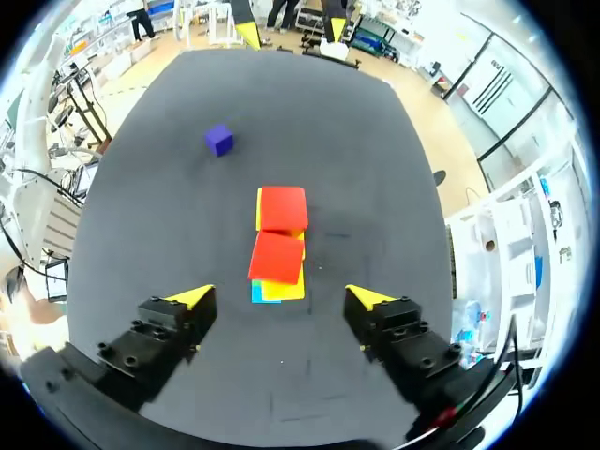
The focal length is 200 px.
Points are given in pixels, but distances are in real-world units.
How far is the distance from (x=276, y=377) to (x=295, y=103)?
0.444m

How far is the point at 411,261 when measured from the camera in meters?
0.265

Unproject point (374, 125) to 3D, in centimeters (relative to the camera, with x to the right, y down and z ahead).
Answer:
(18.7, -20.0, 36.3)

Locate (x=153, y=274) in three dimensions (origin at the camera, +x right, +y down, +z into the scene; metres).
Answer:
(-0.166, 0.069, 0.197)

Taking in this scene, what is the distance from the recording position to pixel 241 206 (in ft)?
0.818

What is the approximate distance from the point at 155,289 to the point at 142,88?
2.240 m

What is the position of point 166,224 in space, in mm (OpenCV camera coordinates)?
(-156, 8, 222)

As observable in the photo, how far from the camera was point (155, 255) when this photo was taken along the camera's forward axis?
0.206 metres

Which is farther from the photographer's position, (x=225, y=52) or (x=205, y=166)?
(x=225, y=52)

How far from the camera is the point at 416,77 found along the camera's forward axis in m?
2.550

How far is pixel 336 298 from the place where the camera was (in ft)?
0.748

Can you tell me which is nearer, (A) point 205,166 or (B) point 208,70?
(A) point 205,166

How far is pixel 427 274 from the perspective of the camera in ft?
0.860

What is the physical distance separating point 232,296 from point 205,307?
134 millimetres

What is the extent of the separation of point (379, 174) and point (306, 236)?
0.178m

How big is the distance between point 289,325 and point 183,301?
167mm

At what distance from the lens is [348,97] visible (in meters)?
0.385

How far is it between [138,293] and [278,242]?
20.9 cm

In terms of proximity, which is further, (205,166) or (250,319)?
(205,166)

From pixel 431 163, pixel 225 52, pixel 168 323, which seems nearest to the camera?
pixel 168 323

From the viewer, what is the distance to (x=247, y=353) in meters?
0.187

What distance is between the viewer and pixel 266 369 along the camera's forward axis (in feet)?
0.599

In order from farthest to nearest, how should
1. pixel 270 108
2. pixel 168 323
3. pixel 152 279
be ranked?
pixel 270 108 → pixel 152 279 → pixel 168 323
